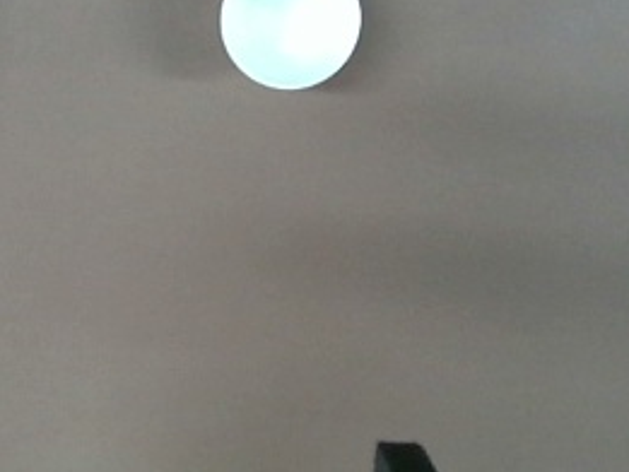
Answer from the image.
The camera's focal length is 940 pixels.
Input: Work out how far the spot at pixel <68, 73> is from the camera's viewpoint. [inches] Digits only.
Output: 23.3
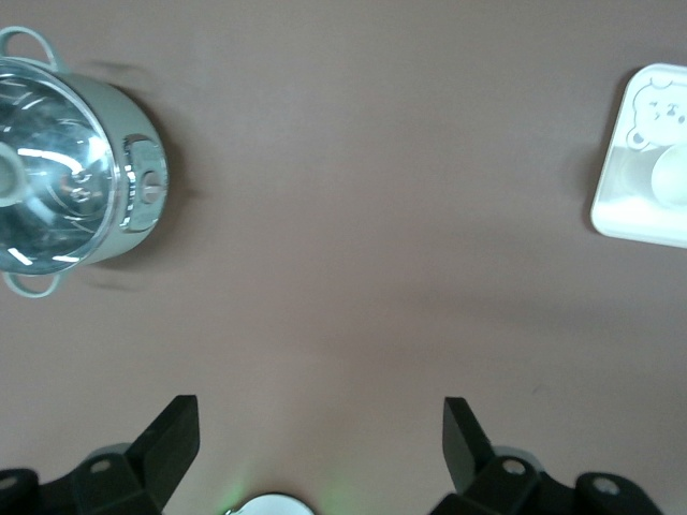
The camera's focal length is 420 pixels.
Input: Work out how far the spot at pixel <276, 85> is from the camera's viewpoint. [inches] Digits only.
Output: 22.0
